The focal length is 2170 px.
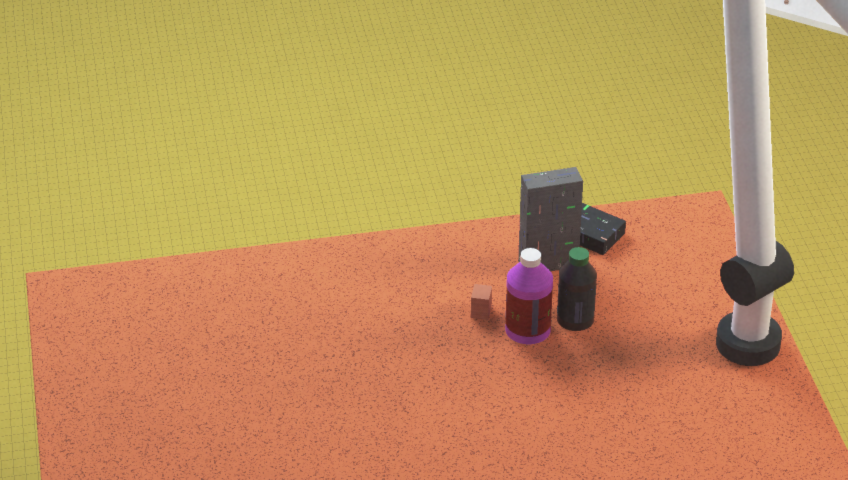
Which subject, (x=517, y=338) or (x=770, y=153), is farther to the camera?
(x=517, y=338)

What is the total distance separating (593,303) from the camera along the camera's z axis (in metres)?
3.31

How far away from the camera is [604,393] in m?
3.21

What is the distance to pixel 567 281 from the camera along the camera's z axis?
10.727 feet

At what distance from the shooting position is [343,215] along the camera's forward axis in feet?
15.05

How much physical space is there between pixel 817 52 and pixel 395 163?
3.508ft

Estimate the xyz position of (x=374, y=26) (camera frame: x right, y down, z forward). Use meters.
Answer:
(-0.117, -0.506, 5.151)

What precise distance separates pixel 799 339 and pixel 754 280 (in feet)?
3.82

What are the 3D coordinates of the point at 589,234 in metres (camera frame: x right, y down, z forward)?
(0.264, -0.009, 3.462)

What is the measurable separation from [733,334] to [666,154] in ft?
5.02

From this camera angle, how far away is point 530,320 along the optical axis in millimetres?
3268

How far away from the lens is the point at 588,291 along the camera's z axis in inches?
129.04

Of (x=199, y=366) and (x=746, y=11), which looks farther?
(x=199, y=366)

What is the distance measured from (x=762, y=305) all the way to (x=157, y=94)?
2.09 metres

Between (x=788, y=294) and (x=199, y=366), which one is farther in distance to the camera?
(x=788, y=294)

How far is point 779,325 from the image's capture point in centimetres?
328.4

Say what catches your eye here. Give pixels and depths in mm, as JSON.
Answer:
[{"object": "box", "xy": [551, 215], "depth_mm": 3361}]

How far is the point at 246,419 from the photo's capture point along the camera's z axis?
10.402ft
